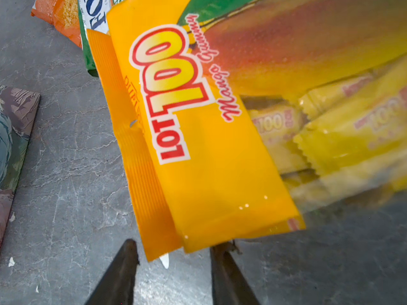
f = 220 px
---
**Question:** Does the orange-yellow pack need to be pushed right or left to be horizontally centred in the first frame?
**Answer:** Left.

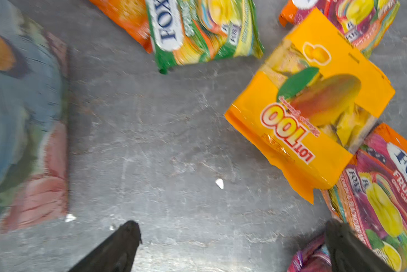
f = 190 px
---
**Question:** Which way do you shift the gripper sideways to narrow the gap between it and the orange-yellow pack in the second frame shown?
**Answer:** Right.

